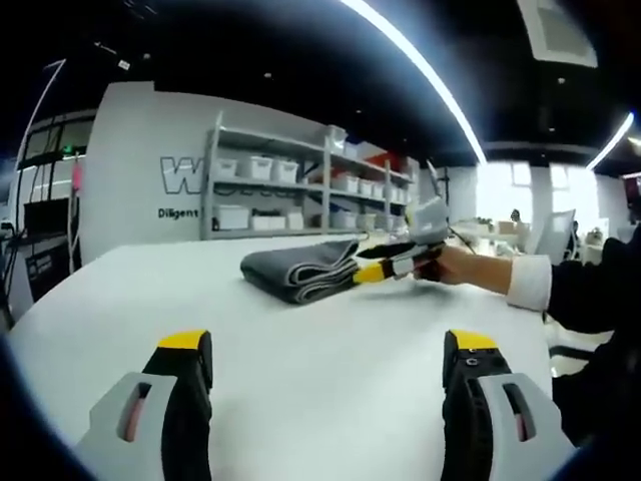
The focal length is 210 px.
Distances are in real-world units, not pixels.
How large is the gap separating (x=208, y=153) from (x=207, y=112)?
628mm

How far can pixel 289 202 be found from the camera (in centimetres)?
324.7

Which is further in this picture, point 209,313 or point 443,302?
point 443,302

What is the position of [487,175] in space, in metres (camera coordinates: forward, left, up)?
(4.336, -4.474, 1.757)

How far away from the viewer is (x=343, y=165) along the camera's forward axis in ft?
11.86

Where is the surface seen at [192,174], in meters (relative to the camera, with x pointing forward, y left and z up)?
(2.237, 1.671, 0.830)

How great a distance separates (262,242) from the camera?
0.99m

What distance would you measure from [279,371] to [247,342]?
2.18 inches

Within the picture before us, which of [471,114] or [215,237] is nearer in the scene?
[215,237]

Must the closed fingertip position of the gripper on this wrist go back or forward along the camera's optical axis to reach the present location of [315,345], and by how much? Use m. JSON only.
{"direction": "forward", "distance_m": 0.065}

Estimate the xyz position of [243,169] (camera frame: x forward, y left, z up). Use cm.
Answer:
(223.9, 92.7, 81.2)

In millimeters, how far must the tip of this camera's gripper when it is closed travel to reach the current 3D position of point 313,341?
90

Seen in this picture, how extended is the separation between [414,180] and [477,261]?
17.283 feet

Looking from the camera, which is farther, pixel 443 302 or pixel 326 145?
pixel 326 145

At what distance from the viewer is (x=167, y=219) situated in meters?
2.10

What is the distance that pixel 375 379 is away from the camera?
5.42 inches

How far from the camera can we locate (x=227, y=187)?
2571 mm

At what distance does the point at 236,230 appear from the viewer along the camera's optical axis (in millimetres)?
2314

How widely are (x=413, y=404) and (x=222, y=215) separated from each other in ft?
8.13

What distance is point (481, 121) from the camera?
2.86 m

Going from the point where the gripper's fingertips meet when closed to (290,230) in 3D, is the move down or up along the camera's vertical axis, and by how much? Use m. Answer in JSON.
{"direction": "up", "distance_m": 0.173}

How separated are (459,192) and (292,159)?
4.77 meters

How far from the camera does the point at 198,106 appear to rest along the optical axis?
2091mm

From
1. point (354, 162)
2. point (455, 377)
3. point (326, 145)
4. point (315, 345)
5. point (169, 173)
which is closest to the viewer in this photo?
point (455, 377)

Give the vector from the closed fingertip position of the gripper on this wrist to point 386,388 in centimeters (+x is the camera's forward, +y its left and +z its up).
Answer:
(0.2, -4.9, -6.1)

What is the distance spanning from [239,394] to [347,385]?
0.262ft

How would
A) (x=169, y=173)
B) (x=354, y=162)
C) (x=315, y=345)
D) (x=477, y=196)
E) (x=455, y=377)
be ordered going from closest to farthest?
1. (x=455, y=377)
2. (x=315, y=345)
3. (x=169, y=173)
4. (x=354, y=162)
5. (x=477, y=196)
